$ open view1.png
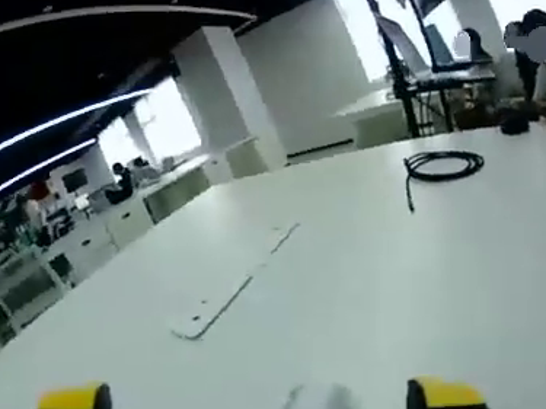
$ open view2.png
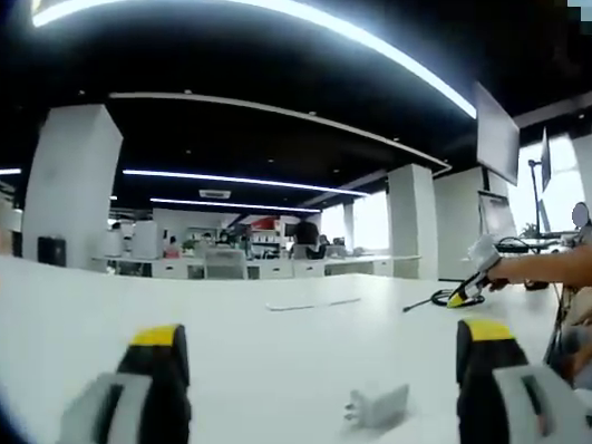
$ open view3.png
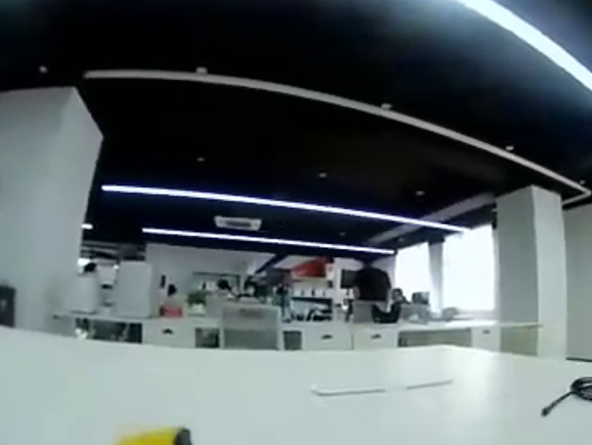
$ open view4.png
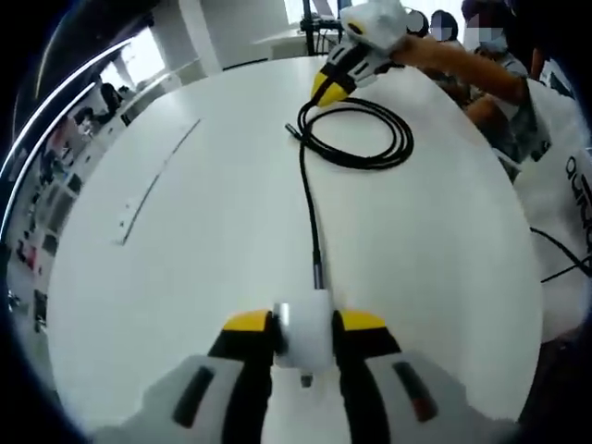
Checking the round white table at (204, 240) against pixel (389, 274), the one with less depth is pixel (389, 274).
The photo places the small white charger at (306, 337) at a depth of 9.2 cm.
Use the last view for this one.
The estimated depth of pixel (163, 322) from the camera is 13.9 cm.
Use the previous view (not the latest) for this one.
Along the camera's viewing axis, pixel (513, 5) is 177.7 cm out.
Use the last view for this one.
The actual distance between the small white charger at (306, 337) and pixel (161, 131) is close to 52.9 cm.
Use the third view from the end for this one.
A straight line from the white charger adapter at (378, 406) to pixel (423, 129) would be 425.2 cm long.
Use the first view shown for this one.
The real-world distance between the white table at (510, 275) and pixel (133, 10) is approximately 373.9 cm.
